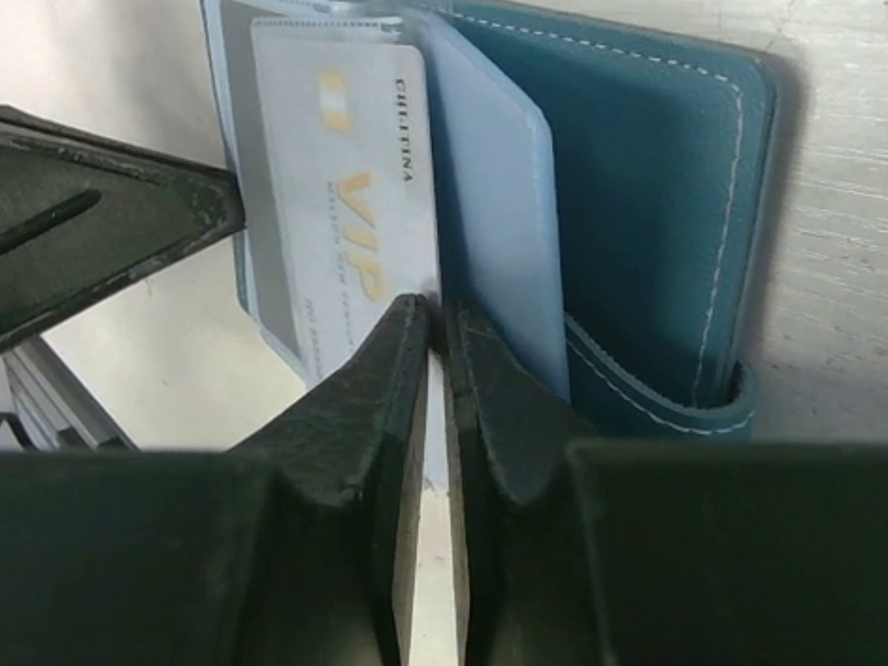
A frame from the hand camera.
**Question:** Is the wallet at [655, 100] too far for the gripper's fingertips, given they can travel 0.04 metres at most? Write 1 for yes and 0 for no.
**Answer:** 1

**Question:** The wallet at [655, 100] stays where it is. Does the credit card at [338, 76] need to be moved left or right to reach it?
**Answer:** right

